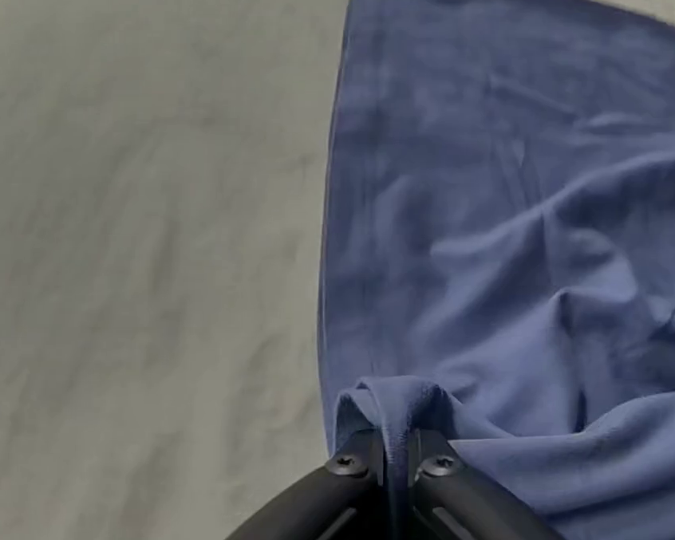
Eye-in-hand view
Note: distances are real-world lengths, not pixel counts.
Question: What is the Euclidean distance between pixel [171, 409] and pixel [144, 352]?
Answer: 24 millimeters

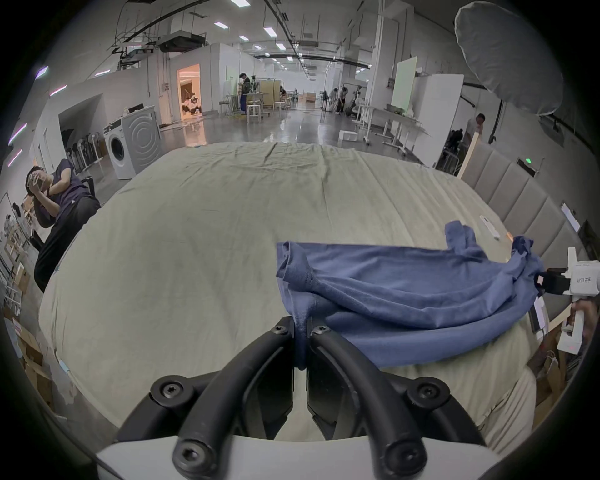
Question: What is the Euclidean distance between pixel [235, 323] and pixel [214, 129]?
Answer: 4542 millimeters

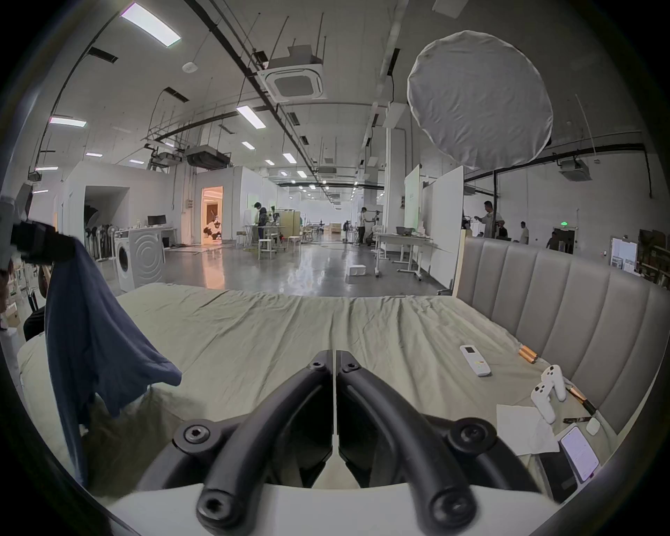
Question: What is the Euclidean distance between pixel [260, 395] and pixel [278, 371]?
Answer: 92 millimeters

